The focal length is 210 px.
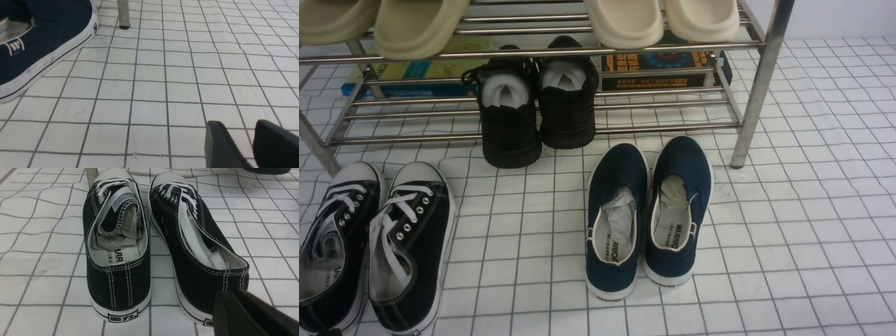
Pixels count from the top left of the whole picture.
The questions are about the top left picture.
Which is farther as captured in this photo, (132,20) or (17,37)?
(132,20)

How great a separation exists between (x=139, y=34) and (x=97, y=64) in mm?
128

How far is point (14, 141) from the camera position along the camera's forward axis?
0.843ft

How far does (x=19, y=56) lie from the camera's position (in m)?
0.315

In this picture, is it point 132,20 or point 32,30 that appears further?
point 132,20

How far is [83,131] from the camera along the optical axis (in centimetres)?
26.8

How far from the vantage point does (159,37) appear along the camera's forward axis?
0.444 m

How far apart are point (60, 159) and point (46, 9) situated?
0.919 feet

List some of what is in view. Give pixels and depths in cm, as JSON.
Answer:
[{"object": "chrome leg", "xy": [123, 14], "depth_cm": 44.1}]

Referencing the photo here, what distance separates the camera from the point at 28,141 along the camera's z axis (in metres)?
0.257

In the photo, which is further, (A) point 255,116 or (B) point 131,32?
(B) point 131,32

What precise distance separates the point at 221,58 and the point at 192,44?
66mm

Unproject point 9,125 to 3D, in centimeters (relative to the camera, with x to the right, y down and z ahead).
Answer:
(-18.7, 4.8, 27.4)

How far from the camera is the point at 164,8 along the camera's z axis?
546 mm

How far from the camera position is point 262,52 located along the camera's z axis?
418 millimetres

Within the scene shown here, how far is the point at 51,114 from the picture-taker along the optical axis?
288mm

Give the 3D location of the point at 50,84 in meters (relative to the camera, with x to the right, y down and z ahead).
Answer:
(-0.161, -0.006, 0.332)

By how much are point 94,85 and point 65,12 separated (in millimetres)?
172
